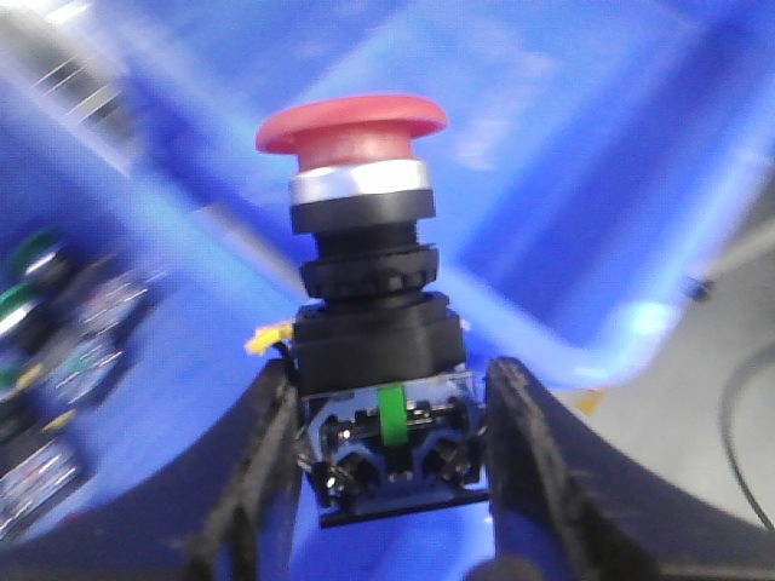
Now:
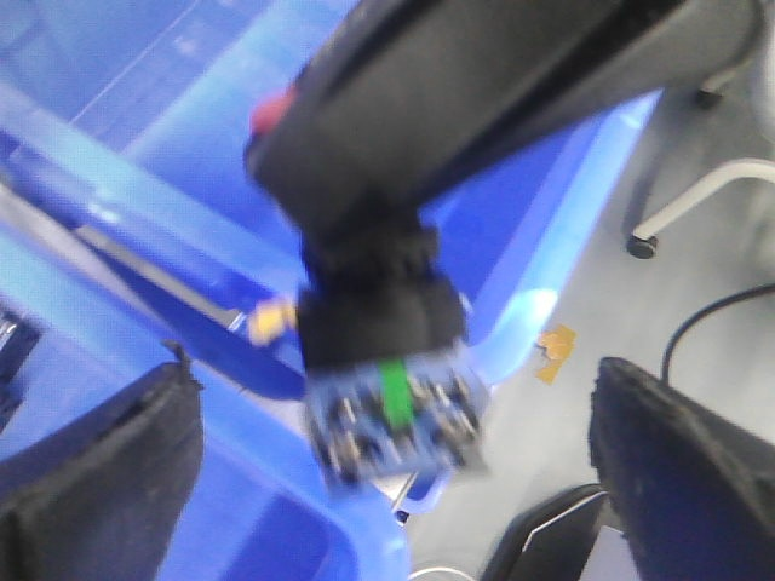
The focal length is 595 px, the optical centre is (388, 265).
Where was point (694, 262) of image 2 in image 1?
[748, 311]
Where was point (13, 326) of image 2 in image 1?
[142, 294]
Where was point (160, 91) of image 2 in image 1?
[282, 94]
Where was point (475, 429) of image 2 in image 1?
moved
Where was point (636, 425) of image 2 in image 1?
on the gripper
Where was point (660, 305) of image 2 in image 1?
[710, 351]
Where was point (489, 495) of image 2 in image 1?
hidden
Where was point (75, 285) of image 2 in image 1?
[235, 257]
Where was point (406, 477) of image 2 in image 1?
moved
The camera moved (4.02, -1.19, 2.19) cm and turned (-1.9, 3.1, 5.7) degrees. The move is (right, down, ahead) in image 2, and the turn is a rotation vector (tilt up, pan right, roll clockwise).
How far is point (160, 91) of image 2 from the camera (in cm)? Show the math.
Same point in image 1: (282, 94)
Lens distortion: small
Without the rotation = (282, 94) rotated by (1.9, -3.1, -5.7) degrees = (229, 84)
Disparity in x = 229 - 160 = 69 px
Pixels from centre = 229 - 388 = -159 px
Depth = (focal length * move right - pixels from centre * move ahead) / disparity = (595 * 4.02 - (-159) * 2.19) / 69 = (2391.9 - (-348.21)) / 69 = 2740.11 / 69 = 39.7 cm
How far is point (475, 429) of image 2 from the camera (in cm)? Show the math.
Same point in image 1: it moved, so can't triangulate
Depth by eye: about 16.0 cm
